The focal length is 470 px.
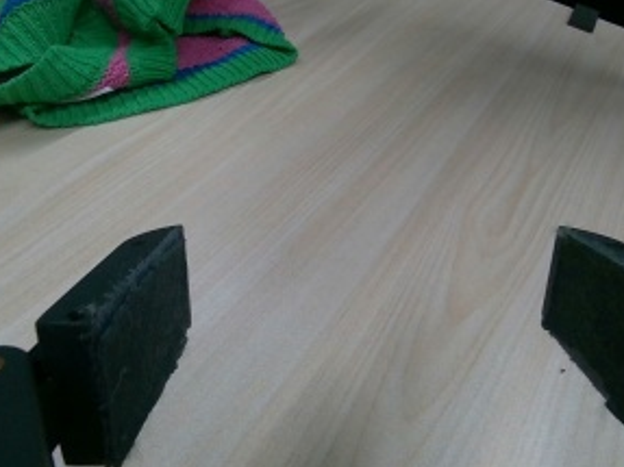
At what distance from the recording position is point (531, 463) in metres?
0.146

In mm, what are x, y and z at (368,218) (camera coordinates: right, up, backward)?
(25, 7, -204)

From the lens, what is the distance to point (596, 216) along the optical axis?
223 millimetres

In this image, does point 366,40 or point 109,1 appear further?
point 366,40

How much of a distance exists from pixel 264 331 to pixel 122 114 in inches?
5.07

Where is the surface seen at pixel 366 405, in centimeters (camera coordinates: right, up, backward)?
(1.8, -5.5, -15.2)

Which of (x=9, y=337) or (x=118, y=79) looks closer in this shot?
(x=9, y=337)

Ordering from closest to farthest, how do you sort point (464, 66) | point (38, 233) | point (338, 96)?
point (38, 233)
point (338, 96)
point (464, 66)

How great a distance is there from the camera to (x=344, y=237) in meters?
0.195

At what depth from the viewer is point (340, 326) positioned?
16.9cm

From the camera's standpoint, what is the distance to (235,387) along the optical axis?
0.150 meters

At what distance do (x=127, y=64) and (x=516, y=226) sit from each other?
19.7cm

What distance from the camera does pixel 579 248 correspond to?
8.4 centimetres

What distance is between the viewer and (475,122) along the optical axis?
26.0 cm

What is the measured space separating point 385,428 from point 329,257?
0.067 metres

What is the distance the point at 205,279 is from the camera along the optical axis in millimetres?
174

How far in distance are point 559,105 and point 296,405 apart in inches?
9.75

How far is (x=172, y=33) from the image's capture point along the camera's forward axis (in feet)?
0.775

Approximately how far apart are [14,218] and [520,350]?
0.640ft

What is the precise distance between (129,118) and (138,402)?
17.9 centimetres

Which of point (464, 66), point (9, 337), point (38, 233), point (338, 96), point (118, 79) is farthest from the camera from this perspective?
point (464, 66)

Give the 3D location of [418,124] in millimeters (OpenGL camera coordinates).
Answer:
(58, 59, -252)

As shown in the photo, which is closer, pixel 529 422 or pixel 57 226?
pixel 529 422
